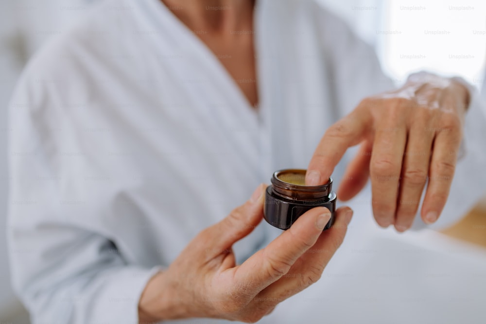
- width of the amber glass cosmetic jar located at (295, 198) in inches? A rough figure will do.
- 2 inches.
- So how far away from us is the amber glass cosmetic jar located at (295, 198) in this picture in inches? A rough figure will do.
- 12 inches.
